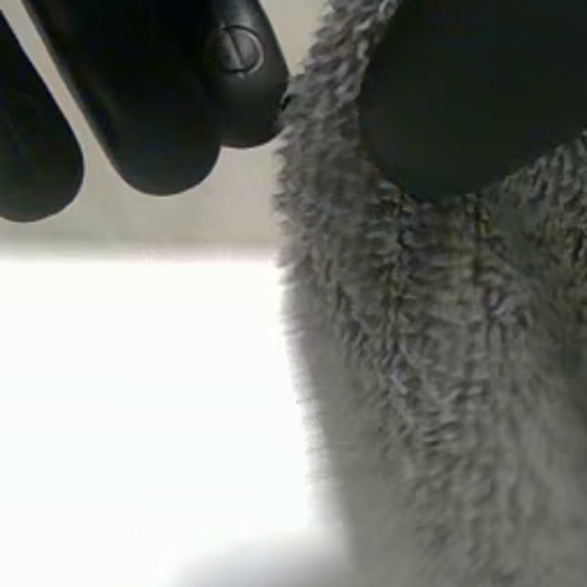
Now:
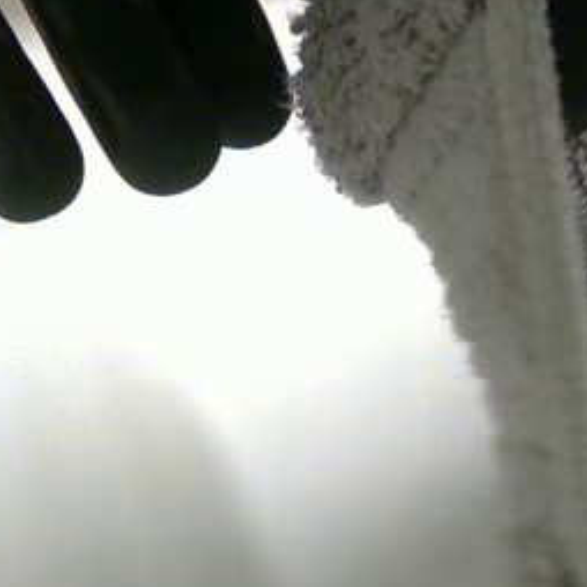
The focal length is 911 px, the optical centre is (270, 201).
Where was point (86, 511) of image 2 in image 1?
out of view
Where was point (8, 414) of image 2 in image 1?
out of view
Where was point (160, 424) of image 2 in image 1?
out of view
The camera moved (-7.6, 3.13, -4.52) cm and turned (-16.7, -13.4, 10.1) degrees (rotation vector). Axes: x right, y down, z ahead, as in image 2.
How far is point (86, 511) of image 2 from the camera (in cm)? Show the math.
In image 1: out of view, so can't triangulate
Depth ≈ 27.3 cm
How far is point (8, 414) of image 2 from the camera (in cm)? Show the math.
In image 1: out of view, so can't triangulate
Depth ≈ 30.5 cm
